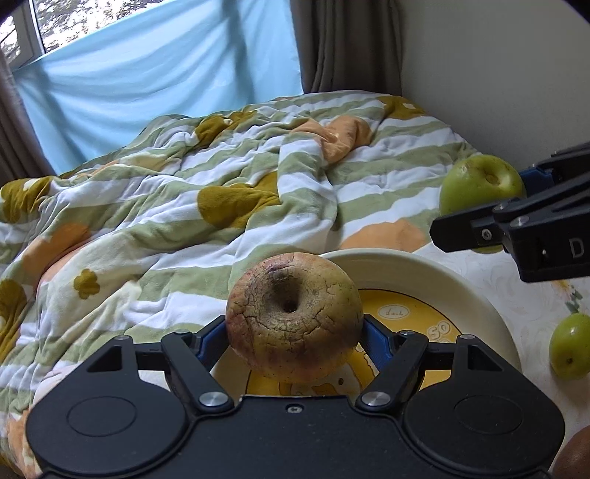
<question>In three-dimensional space, how far apart are the cream plate at 476,295 and point 410,194? Roughly is fine.</question>
<answer>0.41 m.</answer>
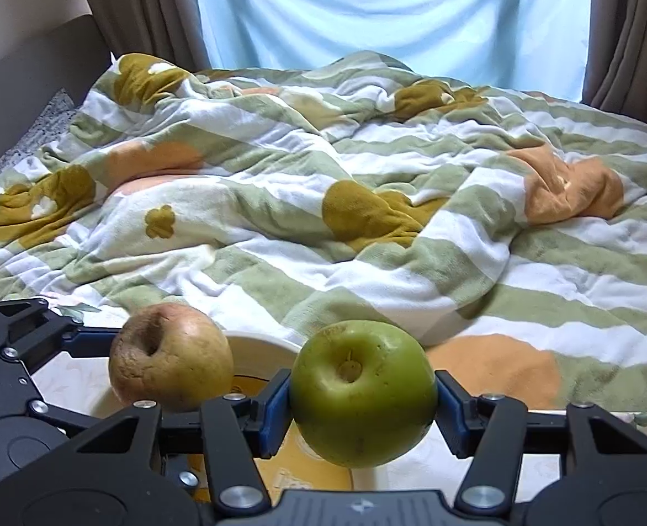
<question>In three-dimensional space, how far apart are point 304,271 and the blue sheet at 388,8? Roughly is fine.</question>
<answer>0.99 m.</answer>
